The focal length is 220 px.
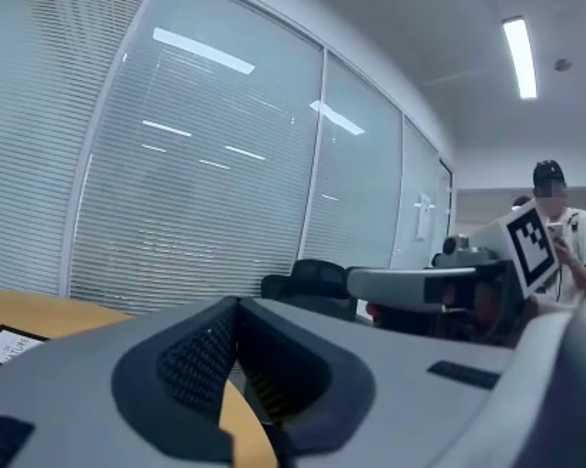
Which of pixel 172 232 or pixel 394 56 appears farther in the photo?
pixel 394 56

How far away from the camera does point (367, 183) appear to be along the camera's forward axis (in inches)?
60.82

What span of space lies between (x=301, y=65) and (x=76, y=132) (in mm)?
1231

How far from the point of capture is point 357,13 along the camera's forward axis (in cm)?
137.5

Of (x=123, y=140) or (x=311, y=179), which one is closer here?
(x=123, y=140)

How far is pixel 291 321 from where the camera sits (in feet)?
0.285

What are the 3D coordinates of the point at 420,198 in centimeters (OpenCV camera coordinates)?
(134.4, -32.9, 221.1)

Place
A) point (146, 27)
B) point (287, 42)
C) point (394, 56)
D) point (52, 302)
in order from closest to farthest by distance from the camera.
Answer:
point (52, 302) < point (146, 27) < point (287, 42) < point (394, 56)

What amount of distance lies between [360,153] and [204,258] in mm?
1223

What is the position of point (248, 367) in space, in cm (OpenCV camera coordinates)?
(-1.8, 6.5, 9.9)

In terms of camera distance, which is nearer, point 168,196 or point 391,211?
point 168,196

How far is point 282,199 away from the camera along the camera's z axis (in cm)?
110.2

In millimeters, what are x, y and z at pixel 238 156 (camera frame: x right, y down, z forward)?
(-238, -350, 913)

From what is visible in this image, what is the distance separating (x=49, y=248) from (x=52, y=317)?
291 mm

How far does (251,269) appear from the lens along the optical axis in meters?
1.051

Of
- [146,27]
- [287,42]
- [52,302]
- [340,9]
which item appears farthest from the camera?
[340,9]

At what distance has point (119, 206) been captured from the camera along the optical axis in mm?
640

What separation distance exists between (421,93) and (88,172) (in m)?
3.220

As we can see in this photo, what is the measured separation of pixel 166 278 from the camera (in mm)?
802

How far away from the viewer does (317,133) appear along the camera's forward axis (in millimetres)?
1191

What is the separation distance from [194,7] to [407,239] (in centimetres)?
241.0

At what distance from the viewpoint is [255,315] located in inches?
3.77

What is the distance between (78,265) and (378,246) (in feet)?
6.166
